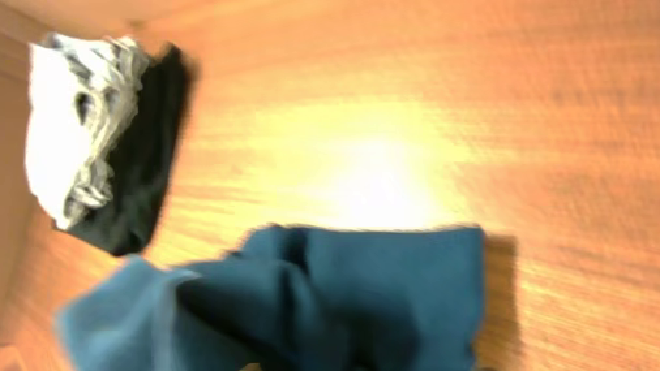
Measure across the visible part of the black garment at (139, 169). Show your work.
Real size ≈ 22.9 cm
Edges: (101, 248), (187, 75)
Size in the image = √((187 − 101)² + (248 − 75)²) = 193 px
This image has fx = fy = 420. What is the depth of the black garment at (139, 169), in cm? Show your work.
Depth = focal length × real size / size in the image = 420 × 22.9 / 193 = 49.8 cm
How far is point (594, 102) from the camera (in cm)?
23.1
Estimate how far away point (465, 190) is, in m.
0.266
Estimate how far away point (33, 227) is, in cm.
76.2
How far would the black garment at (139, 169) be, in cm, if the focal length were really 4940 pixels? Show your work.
Depth = focal length × real size / size in the image = 4940 × 22.9 / 193 = 586.1 cm
